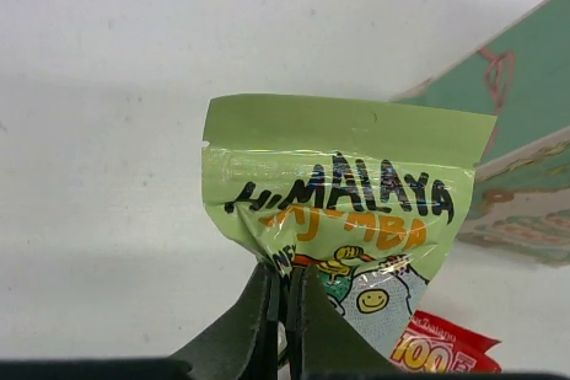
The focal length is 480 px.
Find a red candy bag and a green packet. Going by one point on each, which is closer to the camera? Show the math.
Red candy bag: at (434, 344), depth ≈ 35.0 cm
Green packet: at (351, 188), depth ≈ 14.4 cm
Comparison: 14.4 < 35.0
Answer: green packet
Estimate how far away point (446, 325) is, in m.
0.36
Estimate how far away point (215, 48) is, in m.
0.36
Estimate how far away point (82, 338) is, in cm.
29.7
